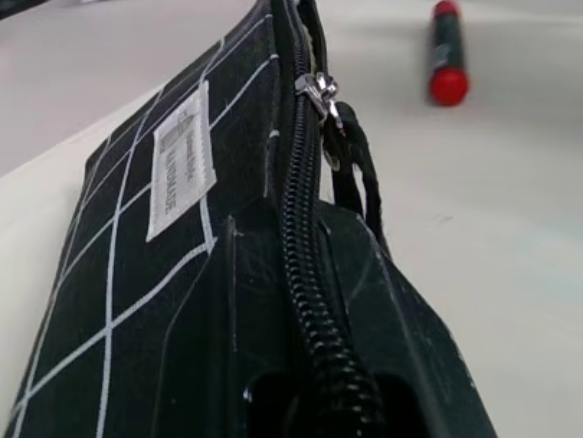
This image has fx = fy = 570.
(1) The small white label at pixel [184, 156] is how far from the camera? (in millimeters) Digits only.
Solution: 158
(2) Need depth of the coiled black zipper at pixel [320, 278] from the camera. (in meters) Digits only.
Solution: 0.070
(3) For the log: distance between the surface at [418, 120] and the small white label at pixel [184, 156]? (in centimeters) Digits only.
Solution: 15.1
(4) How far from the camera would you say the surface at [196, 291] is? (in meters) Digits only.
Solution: 0.074
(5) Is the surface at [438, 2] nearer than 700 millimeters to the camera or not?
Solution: Yep.
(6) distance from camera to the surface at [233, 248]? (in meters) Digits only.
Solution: 0.074
